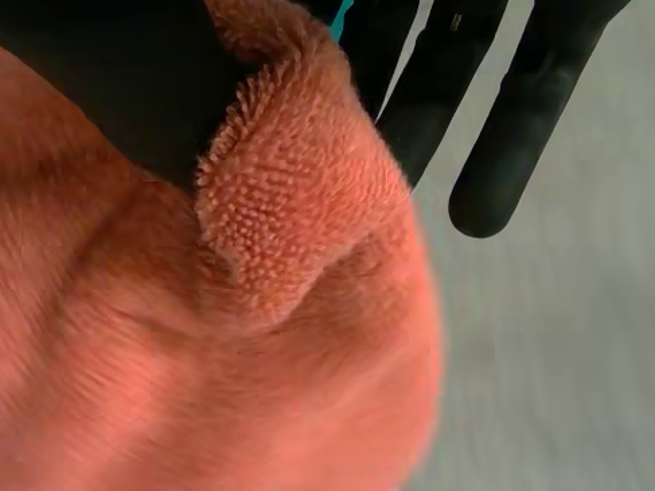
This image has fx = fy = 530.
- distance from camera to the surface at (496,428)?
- 60.1 cm.
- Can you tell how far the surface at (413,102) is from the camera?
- 13.0 cm.
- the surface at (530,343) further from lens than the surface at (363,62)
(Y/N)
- Y.
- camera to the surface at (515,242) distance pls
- 66.9 cm.
